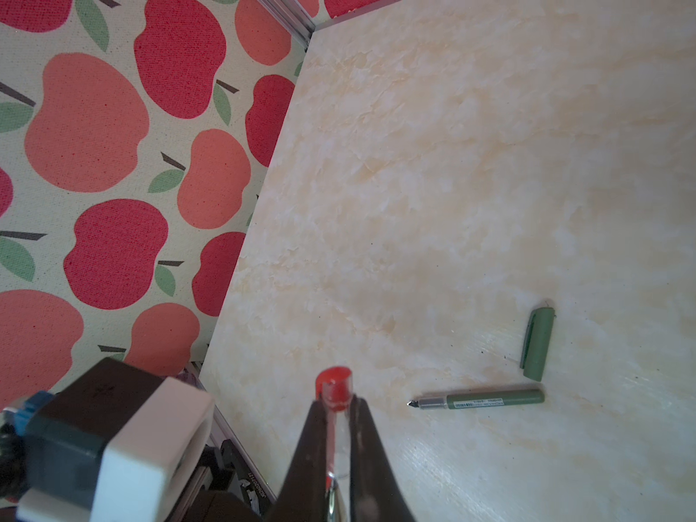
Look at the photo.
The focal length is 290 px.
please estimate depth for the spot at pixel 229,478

17.6 centimetres.

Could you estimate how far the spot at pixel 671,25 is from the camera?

24.4 centimetres.

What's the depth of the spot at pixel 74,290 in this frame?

46.1 centimetres.

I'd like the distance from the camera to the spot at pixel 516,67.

31.6 centimetres.

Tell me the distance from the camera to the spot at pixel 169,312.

58.1 centimetres.

